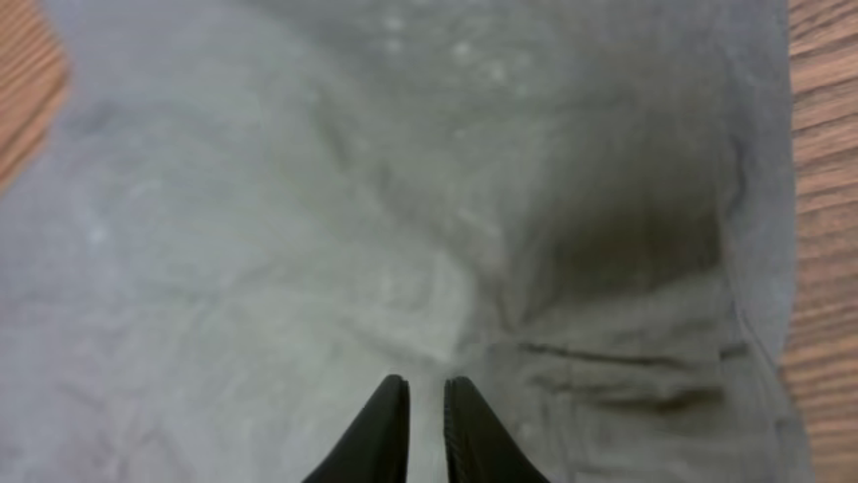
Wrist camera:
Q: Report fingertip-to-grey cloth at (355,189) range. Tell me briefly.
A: I estimate 9.4 cm.
